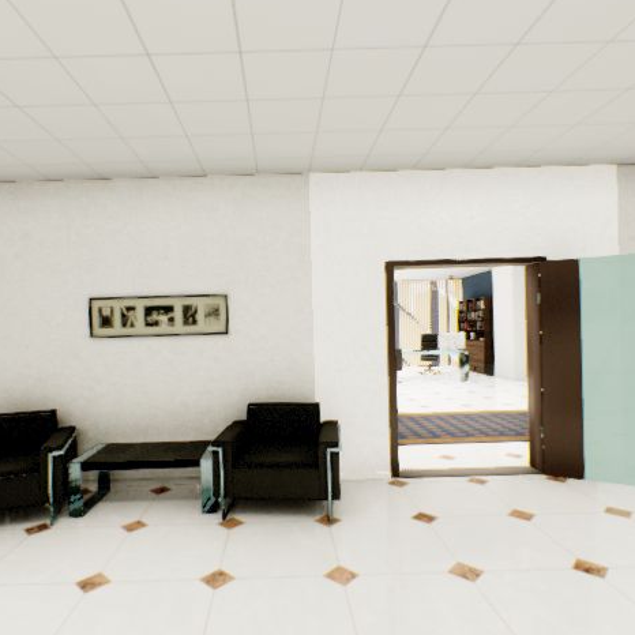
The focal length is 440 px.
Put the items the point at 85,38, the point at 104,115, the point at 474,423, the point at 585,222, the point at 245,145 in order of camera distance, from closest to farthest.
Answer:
the point at 85,38 → the point at 104,115 → the point at 245,145 → the point at 585,222 → the point at 474,423

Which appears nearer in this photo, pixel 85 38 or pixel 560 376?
pixel 85 38

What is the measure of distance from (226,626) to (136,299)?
2956 millimetres

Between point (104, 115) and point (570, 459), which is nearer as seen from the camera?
point (104, 115)

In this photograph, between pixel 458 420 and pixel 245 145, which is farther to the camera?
pixel 458 420

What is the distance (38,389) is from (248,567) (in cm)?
281

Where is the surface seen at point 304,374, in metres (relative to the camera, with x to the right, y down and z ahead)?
(-0.14, 0.56, 4.27)

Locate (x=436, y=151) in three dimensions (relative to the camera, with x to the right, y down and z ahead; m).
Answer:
(1.02, -1.44, 3.97)

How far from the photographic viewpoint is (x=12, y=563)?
2.66m

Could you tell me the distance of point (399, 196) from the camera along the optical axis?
439 cm

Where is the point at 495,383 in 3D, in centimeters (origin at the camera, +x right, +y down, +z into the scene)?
(425, 163, 1095)

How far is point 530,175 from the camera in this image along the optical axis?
4.52m

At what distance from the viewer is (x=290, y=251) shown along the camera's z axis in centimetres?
428

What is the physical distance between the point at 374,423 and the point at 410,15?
3.27m

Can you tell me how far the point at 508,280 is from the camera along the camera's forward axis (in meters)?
11.5

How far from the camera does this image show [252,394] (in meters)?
4.21

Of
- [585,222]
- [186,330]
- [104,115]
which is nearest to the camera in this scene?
[104,115]

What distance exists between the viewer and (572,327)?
170 inches

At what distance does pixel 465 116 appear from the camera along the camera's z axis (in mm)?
3334

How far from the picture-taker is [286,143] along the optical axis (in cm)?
359

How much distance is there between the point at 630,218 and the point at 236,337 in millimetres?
4024

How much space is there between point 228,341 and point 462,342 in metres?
8.80

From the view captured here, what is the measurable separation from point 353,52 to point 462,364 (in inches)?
390
